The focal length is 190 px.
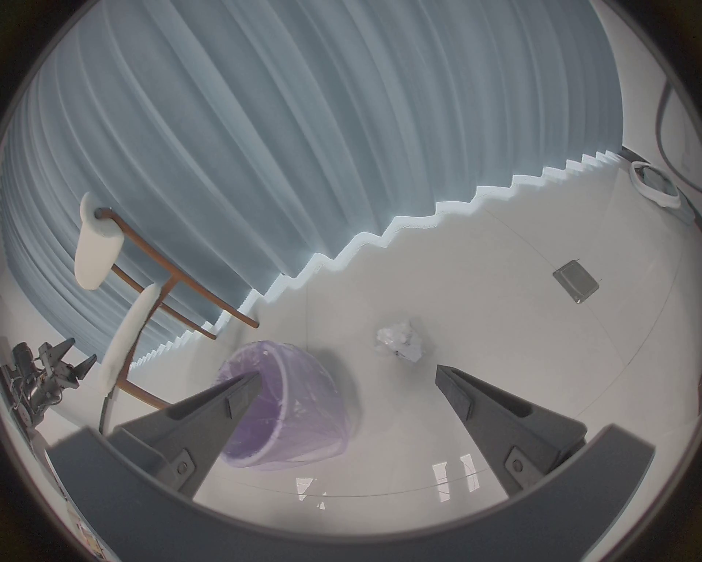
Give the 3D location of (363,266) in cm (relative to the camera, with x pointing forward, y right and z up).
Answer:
(72.4, 4.9, 5.3)

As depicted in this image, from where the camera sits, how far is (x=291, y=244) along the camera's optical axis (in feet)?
2.445

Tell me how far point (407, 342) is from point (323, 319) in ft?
1.034

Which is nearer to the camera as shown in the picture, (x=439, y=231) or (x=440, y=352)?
(x=440, y=352)

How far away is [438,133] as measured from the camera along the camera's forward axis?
496 millimetres

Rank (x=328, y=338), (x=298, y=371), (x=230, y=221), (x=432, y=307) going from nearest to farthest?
(x=298, y=371) < (x=432, y=307) < (x=328, y=338) < (x=230, y=221)

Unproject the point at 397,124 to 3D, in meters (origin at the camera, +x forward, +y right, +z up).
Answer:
(0.471, 0.145, 0.476)

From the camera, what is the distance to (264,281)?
2.726ft

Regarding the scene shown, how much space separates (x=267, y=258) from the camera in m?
0.807

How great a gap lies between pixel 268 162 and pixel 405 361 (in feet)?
2.168

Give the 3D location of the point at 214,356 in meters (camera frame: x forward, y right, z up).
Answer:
(0.765, -0.664, -0.370)

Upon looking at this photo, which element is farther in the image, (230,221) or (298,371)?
(230,221)

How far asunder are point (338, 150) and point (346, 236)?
0.338 m

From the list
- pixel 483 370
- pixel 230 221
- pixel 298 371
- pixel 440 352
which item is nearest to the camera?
pixel 298 371

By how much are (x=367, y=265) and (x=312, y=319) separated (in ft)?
0.933

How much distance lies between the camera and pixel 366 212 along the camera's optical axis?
68.8 centimetres

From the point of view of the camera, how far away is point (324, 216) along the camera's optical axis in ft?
2.189

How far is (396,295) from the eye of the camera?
576mm

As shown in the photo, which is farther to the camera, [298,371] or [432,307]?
[432,307]

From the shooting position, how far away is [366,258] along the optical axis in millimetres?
746

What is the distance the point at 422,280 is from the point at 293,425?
50.6cm

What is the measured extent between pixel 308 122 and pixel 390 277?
0.572 metres

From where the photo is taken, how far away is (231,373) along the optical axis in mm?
341
